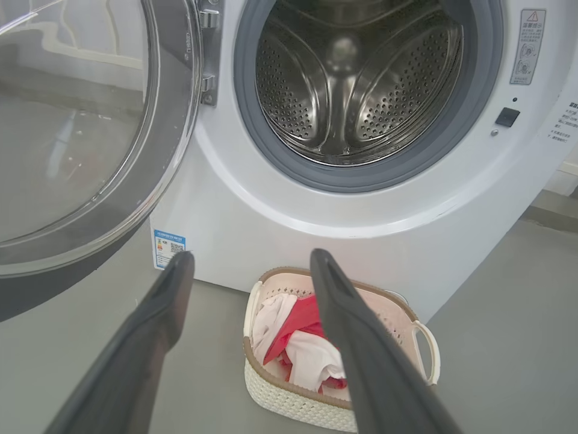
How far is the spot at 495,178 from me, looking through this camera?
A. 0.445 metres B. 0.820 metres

A.

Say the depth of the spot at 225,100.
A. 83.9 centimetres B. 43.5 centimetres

B.

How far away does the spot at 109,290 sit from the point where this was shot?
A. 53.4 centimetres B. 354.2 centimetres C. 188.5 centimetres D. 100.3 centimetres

A.

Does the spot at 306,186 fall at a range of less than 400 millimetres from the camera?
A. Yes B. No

B.

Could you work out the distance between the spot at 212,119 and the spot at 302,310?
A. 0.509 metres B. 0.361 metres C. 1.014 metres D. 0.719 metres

B.

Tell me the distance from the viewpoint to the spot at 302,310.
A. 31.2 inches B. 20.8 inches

B.

